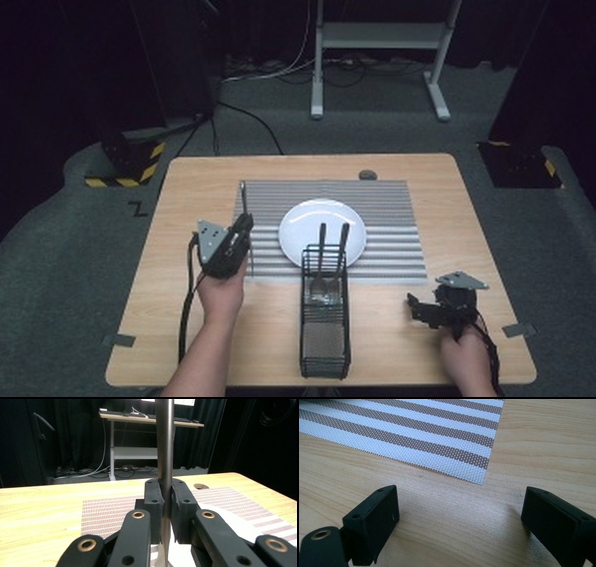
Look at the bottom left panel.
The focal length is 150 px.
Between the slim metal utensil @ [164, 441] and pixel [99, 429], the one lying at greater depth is pixel [99, 429].
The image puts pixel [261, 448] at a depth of 124.8 cm.
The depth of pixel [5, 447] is 100.6 cm.
